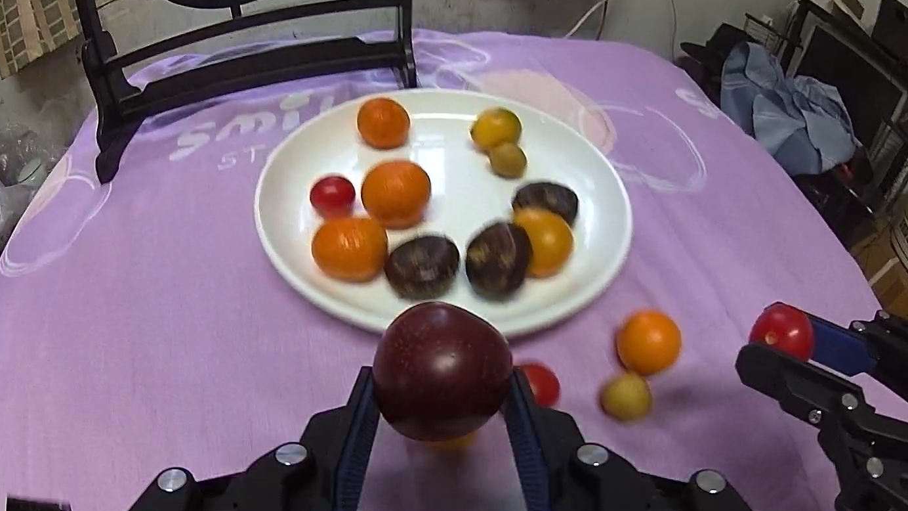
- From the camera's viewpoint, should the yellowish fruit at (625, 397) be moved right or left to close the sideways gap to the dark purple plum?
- Left.
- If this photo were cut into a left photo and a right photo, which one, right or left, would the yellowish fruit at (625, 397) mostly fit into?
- Right.
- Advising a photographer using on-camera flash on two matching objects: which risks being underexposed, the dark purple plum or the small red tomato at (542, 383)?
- The small red tomato.
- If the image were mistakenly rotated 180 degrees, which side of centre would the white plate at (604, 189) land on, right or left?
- Left.
